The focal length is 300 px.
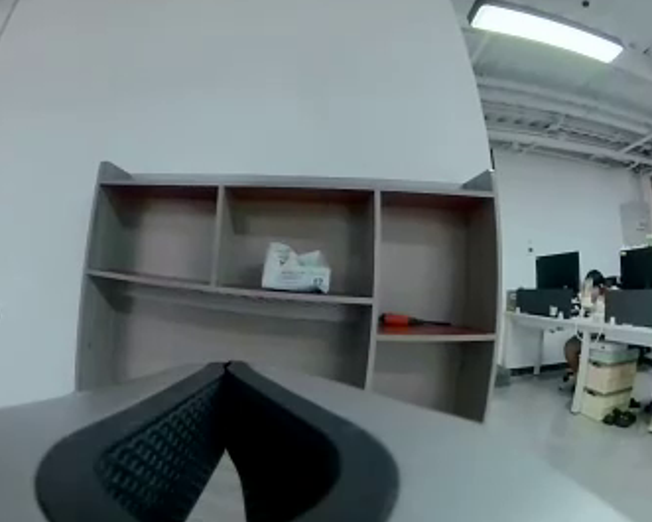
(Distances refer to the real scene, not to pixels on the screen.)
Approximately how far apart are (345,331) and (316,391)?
61.4cm

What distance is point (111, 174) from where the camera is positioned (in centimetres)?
55.3

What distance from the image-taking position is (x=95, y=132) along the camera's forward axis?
25.43 inches

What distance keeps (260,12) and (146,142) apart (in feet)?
1.77

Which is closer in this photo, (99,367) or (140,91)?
(99,367)

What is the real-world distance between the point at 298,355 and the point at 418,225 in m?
0.41

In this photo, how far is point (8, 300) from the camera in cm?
59.6

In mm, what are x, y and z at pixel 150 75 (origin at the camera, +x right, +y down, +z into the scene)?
(-494, -554, 670)

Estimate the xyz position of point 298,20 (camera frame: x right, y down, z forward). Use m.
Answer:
(-0.040, -0.702, 0.719)

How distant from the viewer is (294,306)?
0.68 metres

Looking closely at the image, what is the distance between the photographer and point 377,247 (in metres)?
0.57

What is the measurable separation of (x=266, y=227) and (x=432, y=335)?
416 millimetres

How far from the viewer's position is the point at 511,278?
359.6 cm

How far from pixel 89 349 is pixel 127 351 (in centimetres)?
10.8

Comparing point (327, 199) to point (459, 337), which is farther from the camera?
point (327, 199)

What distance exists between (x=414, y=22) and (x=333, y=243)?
71.5cm

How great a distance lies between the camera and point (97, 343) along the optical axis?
0.56 meters

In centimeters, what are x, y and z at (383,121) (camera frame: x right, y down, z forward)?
(15.8, -34.7, 72.5)

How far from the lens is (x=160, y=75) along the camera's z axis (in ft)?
2.21

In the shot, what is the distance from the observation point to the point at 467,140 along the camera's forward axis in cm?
74.5
